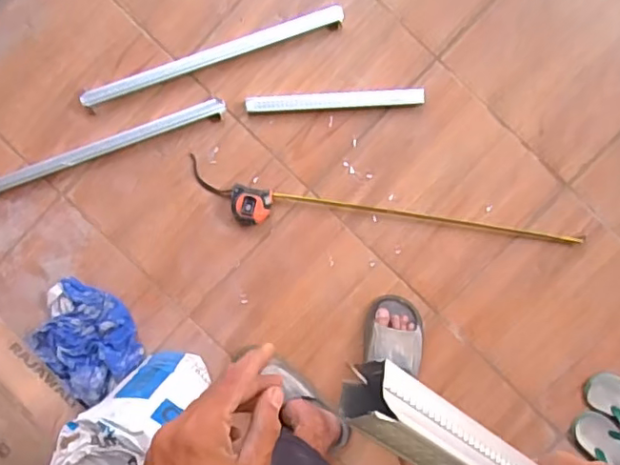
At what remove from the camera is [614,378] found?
126.8 cm

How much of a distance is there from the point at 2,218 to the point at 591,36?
1.360 meters

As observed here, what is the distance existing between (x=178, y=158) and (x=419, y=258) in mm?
584

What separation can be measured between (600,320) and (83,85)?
1250 millimetres

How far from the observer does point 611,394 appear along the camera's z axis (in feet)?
4.174

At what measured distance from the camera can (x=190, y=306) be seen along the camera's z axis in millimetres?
1323

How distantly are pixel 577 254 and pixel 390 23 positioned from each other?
648mm

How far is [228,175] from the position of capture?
128.4 cm

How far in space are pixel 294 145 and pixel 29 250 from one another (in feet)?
2.162

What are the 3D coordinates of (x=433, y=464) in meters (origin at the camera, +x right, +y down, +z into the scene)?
(0.066, 0.124, 0.307)

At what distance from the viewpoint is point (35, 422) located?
49.08 inches

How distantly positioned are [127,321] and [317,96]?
2.186 feet

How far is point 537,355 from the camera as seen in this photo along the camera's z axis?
4.255 feet

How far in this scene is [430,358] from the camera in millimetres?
1282

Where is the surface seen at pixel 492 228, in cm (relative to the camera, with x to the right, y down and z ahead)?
(40.6, -1.0, 127.8)

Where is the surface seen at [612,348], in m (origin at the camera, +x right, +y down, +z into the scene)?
(0.664, 0.254, 1.261)

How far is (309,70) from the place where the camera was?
1254 mm

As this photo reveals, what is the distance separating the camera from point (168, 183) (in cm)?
129.6
